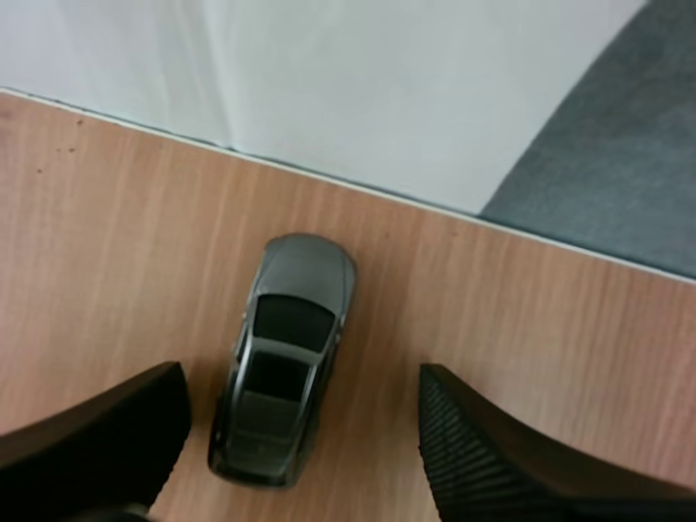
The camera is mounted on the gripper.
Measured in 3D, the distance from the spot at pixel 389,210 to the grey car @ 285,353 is 5 cm.
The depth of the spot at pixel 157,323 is 11 cm.
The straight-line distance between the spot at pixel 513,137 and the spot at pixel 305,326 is 8 cm.
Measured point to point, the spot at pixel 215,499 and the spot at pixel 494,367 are 8 cm apart.
